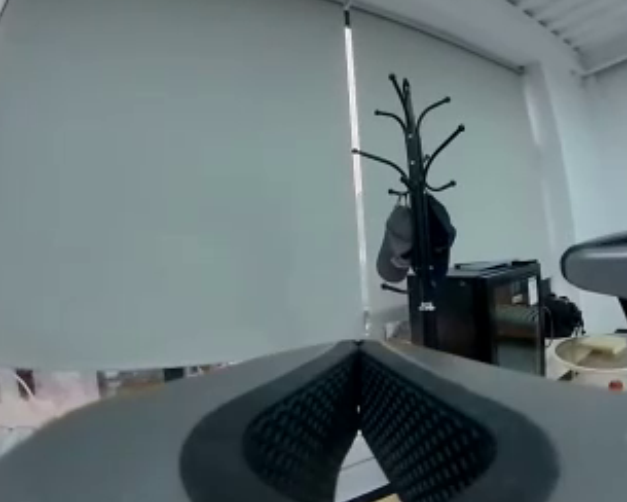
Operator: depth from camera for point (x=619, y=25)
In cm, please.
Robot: Maybe 154.5 cm.
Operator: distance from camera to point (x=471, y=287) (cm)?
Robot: Looks like 98.9 cm.
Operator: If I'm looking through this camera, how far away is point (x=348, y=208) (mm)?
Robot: Estimated at 1464 mm.
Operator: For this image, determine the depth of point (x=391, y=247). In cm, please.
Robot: Roughly 103.6 cm from the viewpoint.
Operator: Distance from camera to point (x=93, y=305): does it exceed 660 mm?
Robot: Yes
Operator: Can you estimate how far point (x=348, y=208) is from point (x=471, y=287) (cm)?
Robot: Around 69.1 cm, point to point.
